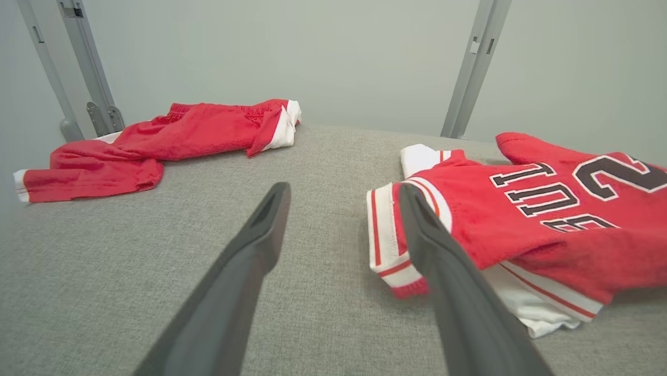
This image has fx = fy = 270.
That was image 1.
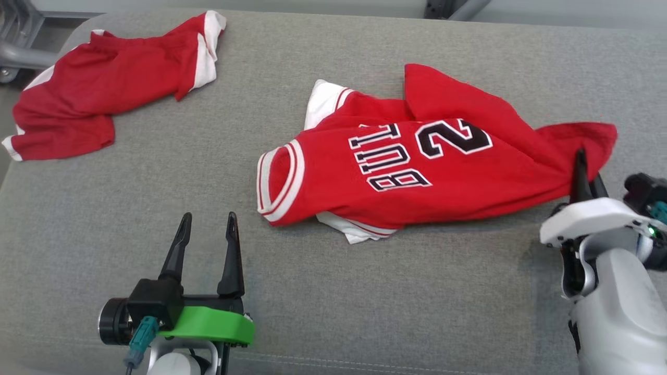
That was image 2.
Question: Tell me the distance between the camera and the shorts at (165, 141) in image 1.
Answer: approx. 12.2 inches

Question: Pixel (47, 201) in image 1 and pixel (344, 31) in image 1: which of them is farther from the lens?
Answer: pixel (344, 31) in image 1

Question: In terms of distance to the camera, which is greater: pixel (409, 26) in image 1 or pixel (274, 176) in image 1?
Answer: pixel (409, 26) in image 1

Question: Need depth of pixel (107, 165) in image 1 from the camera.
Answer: approx. 11.4 inches

